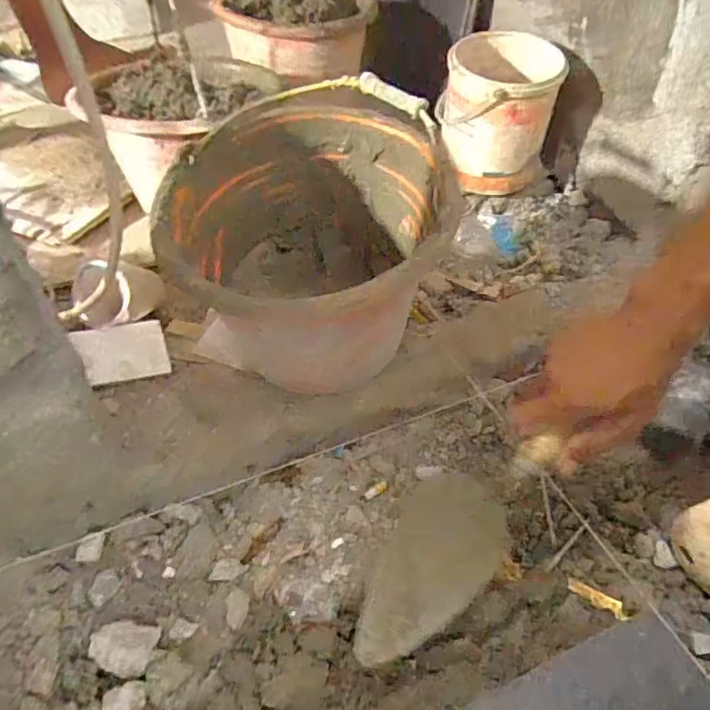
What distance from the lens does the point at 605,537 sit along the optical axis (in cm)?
54.1

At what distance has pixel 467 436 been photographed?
630 millimetres

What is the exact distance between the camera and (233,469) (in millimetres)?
555

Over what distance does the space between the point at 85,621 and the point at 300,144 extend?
51.1 centimetres

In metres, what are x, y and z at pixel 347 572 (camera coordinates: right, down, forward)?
(-0.007, 0.205, 0.509)

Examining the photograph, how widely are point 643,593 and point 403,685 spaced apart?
9.64 inches

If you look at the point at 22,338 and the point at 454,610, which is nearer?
the point at 22,338

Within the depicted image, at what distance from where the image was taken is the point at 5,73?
1.235 meters

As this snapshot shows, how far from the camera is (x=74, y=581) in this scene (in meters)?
0.503

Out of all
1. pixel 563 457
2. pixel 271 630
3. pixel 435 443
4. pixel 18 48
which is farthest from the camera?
pixel 18 48

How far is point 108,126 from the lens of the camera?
24.52 inches

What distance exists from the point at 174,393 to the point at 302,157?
0.292m

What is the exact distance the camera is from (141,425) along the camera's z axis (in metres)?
0.559

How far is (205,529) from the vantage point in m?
0.539

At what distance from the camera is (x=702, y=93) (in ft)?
2.164

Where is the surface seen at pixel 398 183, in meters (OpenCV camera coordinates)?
(0.046, -0.182, 0.589)

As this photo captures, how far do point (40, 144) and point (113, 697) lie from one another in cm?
85.9

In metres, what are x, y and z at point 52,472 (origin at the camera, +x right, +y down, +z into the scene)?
(-0.275, 0.107, 0.494)

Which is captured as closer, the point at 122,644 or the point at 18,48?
the point at 122,644

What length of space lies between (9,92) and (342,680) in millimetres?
1250

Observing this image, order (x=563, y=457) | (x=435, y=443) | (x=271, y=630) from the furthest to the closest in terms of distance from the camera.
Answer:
1. (x=435, y=443)
2. (x=271, y=630)
3. (x=563, y=457)

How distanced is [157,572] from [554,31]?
899 millimetres

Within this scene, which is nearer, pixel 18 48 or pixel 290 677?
pixel 290 677
